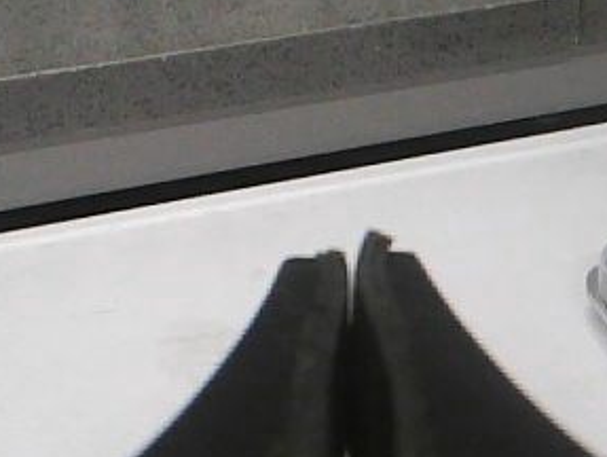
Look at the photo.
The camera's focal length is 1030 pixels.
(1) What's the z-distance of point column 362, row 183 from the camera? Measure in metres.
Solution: About 0.615m.
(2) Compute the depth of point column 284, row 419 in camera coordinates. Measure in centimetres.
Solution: 8.5cm.
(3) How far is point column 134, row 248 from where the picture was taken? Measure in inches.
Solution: Close to 22.9in.
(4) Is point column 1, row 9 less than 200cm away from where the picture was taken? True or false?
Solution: true
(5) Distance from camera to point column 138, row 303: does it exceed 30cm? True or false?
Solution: true
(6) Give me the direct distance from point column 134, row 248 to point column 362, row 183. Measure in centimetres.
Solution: I get 13.7cm.
